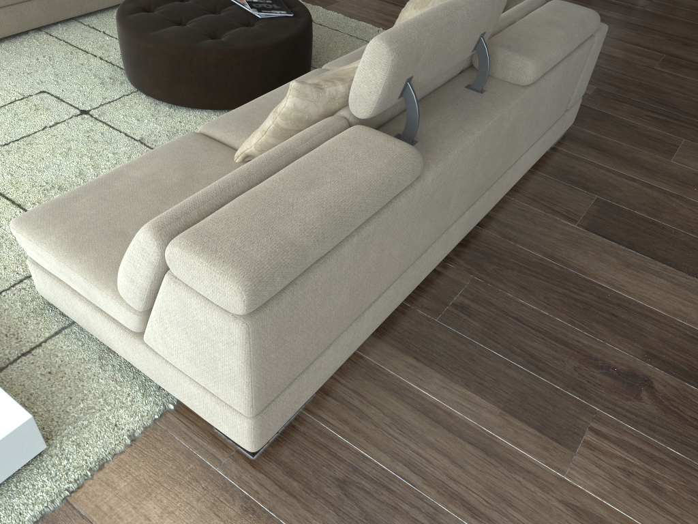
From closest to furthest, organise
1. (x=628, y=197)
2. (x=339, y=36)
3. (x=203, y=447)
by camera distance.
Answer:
(x=203, y=447) → (x=628, y=197) → (x=339, y=36)

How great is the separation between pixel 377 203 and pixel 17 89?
2.50 metres

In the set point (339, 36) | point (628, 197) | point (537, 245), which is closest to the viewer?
point (537, 245)

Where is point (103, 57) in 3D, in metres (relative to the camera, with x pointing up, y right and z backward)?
(1.18, -1.42, -3.50)

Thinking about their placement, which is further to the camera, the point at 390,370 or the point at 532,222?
the point at 532,222

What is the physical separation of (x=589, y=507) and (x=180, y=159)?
1.70 m

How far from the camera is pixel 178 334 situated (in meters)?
1.54

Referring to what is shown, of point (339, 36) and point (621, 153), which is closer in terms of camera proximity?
point (621, 153)

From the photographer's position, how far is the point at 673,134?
340 centimetres

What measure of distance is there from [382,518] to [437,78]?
58.7 inches

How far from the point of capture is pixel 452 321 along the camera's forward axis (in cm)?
219

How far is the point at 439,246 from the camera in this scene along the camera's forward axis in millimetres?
2223

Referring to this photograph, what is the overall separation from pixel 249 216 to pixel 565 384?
1234mm

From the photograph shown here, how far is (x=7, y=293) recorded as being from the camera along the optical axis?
6.86ft

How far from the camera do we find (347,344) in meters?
1.88

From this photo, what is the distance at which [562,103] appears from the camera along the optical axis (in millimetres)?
2846

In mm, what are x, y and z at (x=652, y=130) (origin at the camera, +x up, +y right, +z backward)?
(739, 1711, -3406)

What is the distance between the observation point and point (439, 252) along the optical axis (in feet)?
7.41

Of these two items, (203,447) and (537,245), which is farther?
(537,245)

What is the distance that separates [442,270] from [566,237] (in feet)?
2.05

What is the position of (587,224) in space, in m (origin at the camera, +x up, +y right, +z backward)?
(0.17, 1.06, -2.69)

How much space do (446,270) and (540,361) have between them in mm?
517

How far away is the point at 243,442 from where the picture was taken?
5.43 feet
